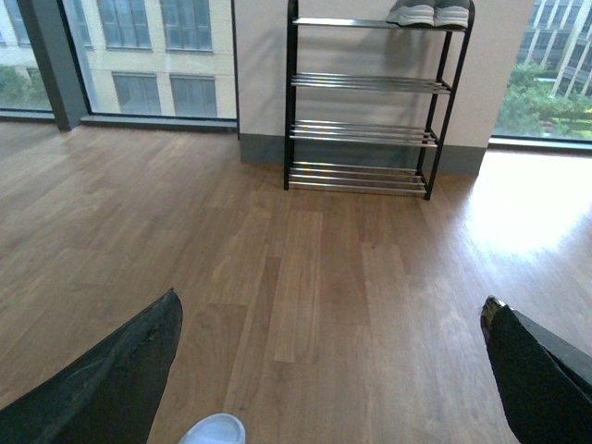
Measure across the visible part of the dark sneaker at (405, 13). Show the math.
Real size ≈ 12.3 cm
Edge pixels: (389, 13), (434, 13)
Size in pixels = 434 - 389 = 45 px
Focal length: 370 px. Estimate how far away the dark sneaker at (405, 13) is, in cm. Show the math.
Distance from the camera = focal length · real size / size in pixels = 370 · 12.3 / 45 = 101.1 cm
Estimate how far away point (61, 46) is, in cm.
165.8
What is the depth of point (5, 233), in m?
1.006
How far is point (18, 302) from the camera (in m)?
0.786
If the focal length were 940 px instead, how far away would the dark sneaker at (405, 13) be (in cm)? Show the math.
Distance from the camera = focal length · real size / size in pixels = 940 · 12.3 / 45 = 256.9 cm
